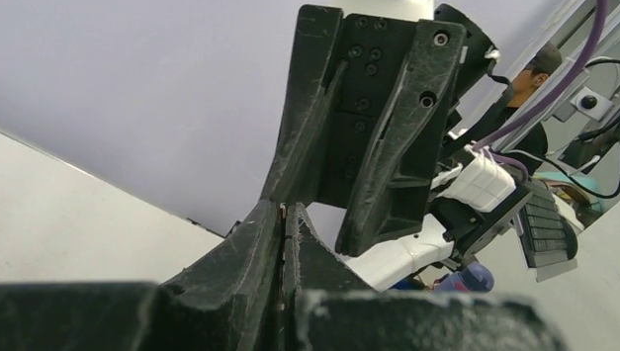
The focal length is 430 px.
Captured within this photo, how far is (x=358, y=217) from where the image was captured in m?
0.157

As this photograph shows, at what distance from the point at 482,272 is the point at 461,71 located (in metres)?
0.784

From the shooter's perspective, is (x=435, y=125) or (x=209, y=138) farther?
(x=209, y=138)

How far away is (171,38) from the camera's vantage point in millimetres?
656

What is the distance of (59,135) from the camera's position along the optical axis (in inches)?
27.74

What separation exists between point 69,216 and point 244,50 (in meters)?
0.359

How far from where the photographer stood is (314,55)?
20.4 centimetres

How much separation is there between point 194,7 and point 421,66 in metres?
0.540

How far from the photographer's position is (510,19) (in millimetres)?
763

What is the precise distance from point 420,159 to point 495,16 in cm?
67.4

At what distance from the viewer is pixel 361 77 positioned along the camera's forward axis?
0.218 metres

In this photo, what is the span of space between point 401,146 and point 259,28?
1.802ft

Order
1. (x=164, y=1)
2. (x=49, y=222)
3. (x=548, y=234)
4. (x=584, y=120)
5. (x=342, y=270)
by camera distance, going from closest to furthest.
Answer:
1. (x=342, y=270)
2. (x=49, y=222)
3. (x=164, y=1)
4. (x=584, y=120)
5. (x=548, y=234)

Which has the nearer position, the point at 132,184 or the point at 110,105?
the point at 110,105

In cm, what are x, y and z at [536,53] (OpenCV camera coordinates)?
(42.1, -22.6, 79.6)

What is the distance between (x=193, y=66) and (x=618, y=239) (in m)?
2.400

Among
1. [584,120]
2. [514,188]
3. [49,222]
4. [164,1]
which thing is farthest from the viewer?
[584,120]

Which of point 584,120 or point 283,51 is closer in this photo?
point 283,51

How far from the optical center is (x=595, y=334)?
82.92 inches

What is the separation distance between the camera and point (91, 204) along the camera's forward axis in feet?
2.103

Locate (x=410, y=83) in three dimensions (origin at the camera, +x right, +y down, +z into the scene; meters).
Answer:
(0.045, -0.041, 0.193)

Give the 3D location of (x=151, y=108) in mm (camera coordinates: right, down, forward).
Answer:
(-265, -113, 705)

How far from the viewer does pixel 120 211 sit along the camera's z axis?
26.29 inches
